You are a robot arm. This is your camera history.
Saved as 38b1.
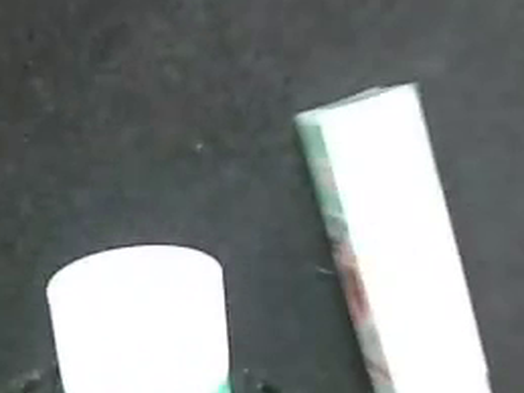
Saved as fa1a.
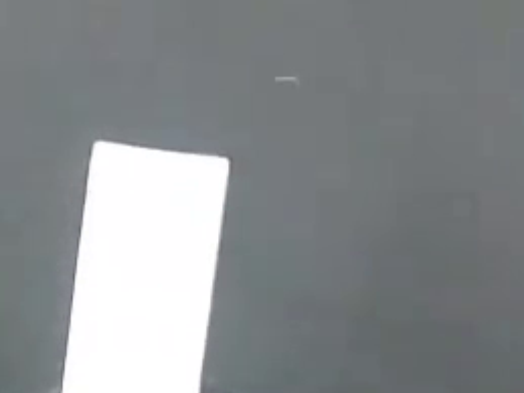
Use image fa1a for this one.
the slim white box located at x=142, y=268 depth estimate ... 0.122 m
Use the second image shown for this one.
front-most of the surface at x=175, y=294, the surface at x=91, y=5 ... The surface at x=175, y=294
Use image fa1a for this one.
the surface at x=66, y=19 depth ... 0.247 m
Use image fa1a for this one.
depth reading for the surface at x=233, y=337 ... 0.245 m
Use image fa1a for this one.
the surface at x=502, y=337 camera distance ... 0.257 m
